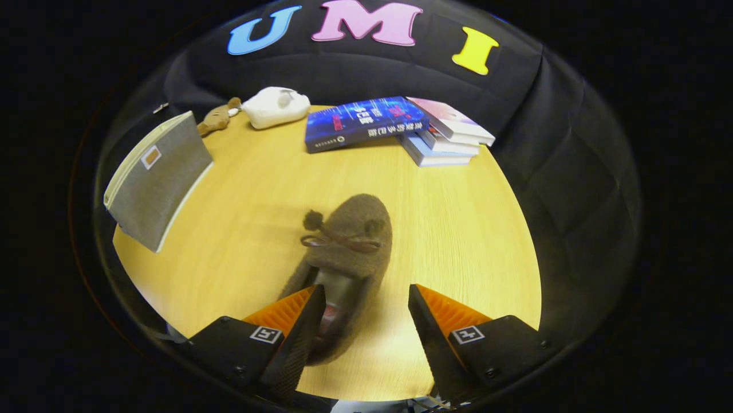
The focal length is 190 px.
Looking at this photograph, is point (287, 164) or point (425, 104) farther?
point (425, 104)

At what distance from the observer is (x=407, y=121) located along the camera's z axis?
34.0 centimetres

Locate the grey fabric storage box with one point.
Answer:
[154,178]

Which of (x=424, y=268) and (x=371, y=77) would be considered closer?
(x=424, y=268)

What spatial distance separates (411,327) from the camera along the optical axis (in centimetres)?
18.7

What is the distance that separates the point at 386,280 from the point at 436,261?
0.079 m

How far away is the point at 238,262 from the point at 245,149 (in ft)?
1.054

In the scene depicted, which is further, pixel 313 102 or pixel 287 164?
pixel 313 102

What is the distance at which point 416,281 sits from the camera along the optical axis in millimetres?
226

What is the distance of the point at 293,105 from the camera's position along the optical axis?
1.259 feet

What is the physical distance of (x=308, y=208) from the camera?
0.927 ft

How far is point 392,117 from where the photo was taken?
1.139ft

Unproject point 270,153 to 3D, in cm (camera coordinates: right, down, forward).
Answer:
(-22.7, -15.5, 35.8)

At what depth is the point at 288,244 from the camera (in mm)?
243

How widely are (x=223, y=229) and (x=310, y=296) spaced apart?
23.6 cm

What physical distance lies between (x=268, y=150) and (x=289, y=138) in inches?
2.55

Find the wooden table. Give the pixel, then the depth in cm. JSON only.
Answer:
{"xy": [458, 230], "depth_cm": 28.2}

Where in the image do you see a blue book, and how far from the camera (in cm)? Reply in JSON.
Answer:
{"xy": [363, 123], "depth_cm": 34.3}

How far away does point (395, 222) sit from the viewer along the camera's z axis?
28.0 cm

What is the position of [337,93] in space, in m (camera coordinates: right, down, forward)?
(-0.126, -0.515, 0.559)

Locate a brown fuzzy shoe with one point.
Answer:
(349, 241)
